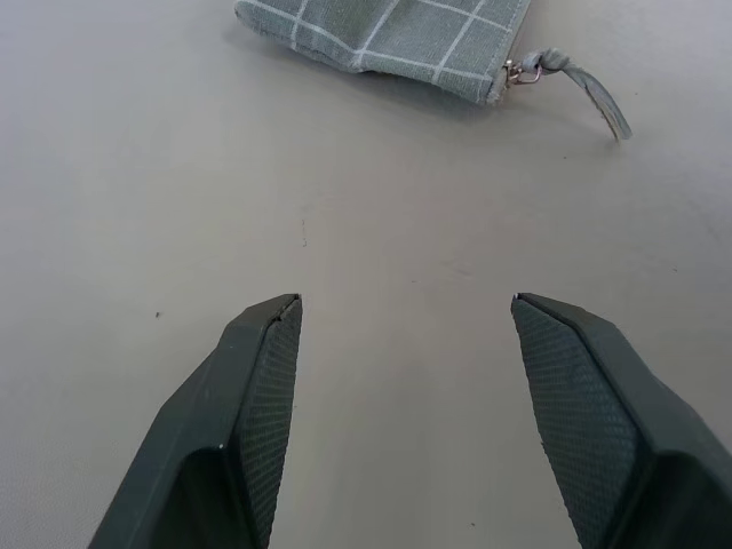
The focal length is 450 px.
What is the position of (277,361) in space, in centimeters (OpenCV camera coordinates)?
(-1.6, 1.5, 7.9)

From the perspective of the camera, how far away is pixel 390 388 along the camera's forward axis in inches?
4.35

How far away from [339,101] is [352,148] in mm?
26

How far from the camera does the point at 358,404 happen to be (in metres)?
0.11

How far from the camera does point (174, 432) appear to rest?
0.199 ft

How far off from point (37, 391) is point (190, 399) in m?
0.07

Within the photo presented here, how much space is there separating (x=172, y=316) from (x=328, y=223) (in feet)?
0.18

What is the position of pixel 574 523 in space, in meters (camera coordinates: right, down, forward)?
(0.034, 0.040, 0.073)

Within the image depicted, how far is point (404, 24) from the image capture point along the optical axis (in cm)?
18.1

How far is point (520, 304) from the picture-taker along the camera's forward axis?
4.03 inches

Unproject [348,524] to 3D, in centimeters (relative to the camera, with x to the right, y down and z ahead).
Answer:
(-0.4, 4.8, 8.7)

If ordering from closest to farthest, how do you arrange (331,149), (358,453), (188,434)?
(188,434), (358,453), (331,149)

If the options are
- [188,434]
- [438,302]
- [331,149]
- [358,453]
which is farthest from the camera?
[331,149]

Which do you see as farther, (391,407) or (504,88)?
(504,88)

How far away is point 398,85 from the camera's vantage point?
7.10 inches

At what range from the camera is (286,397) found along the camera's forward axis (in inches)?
3.46

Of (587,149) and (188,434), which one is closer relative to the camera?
(188,434)

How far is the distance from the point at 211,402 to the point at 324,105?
0.14 meters

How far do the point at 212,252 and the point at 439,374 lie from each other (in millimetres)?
76

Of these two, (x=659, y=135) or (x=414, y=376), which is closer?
(x=414, y=376)

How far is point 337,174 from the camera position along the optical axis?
156mm

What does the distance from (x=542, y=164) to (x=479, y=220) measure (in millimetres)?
37

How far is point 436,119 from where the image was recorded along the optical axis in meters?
0.17
